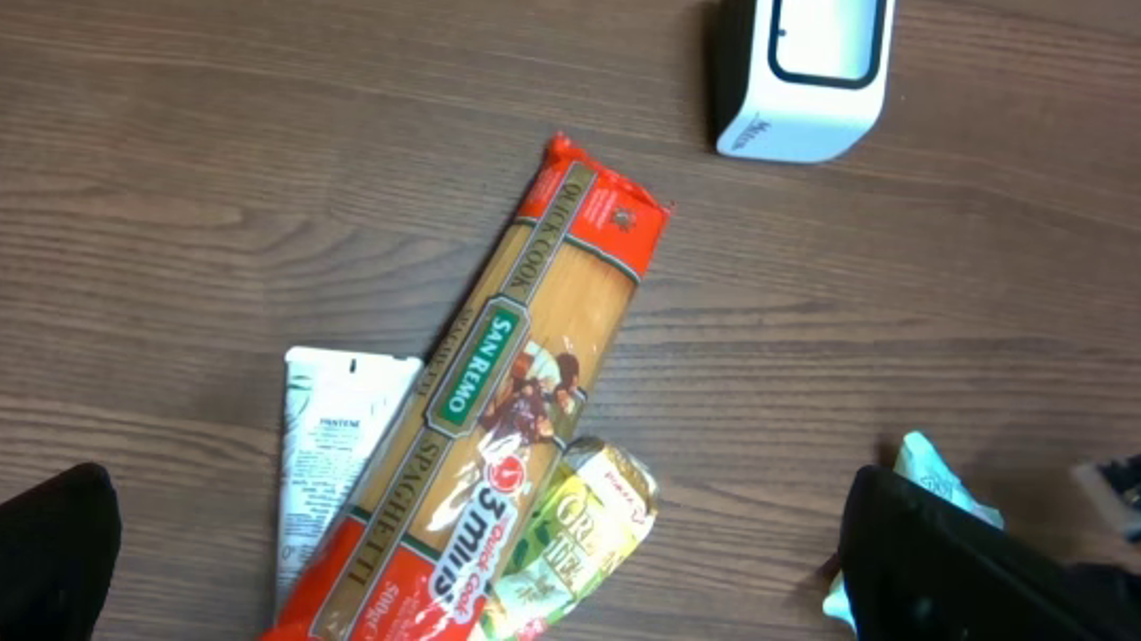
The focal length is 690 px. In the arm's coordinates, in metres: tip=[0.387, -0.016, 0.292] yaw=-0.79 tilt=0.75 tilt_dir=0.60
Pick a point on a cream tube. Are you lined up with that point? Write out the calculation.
Cream tube: at (346, 385)
Going straight down, the gripper lands at: (384, 470)
Offset right in the image ≈ -0.020 m
Offset up in the image ≈ 0.042 m
Image right, in the arm's axes = (cos(yaw), sin(yaw)) = (cos(-0.79), sin(-0.79)) = (0.704, -0.710)
Image up, in the arm's axes = (-sin(yaw), cos(yaw)) = (0.710, 0.704)
Move = offset right × image right + offset up × image up = -0.020 × (0.704, -0.710) + 0.042 × (0.710, 0.704) = (0.016, 0.044) m
Target = tip + move = (0.387, -0.016) + (0.016, 0.044) = (0.403, 0.028) m
Length of the move = √(0.016² + 0.044²) = 0.047 m
Lined up (within 0.02 m)? 0.047 ≥ 0.02, so no
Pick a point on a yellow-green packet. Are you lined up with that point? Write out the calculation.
Yellow-green packet: at (590, 521)
Going straight down, the gripper lands at: (384, 470)
Offset right in the image ≈ 0.103 m
Offset up in the image ≈ -0.024 m
Image right, in the arm's axes = (cos(yaw), sin(yaw)) = (cos(-0.79), sin(-0.79)) = (0.704, -0.710)
Image up, in the arm's axes = (-sin(yaw), cos(yaw)) = (0.710, 0.704)
Move = offset right × image right + offset up × image up = 0.103 × (0.704, -0.710) + (-0.024) × (0.710, 0.704) = (0.055, -0.090) m
Target = tip + move = (0.387, -0.016) + (0.055, -0.090) = (0.442, -0.106) m
Length of the move = √(0.055² + (-0.090)²) = 0.105 m
Lined up (within 0.02 m)? 0.105 ≥ 0.02, so no
